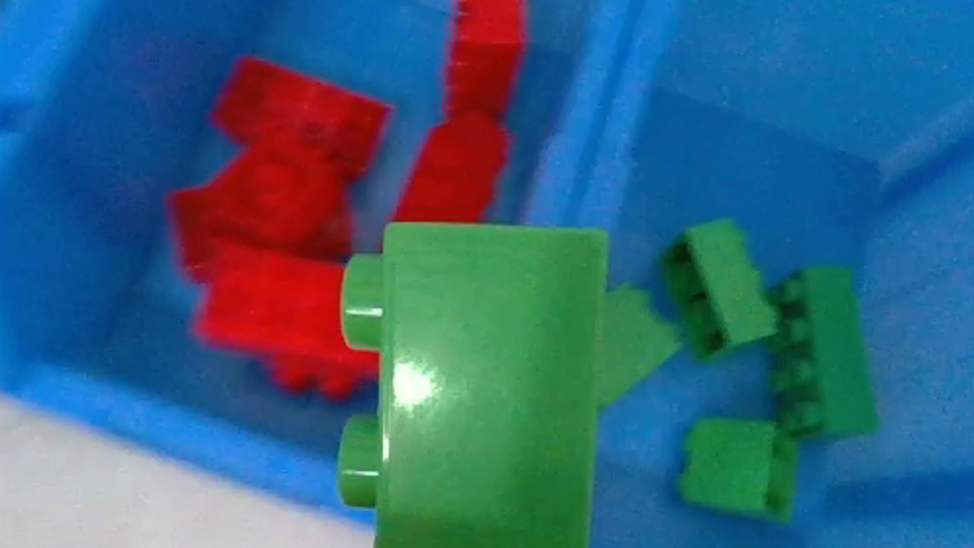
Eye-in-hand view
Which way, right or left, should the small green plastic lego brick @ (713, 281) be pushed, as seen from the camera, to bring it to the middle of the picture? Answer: left
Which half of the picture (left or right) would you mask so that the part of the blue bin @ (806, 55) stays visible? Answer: left
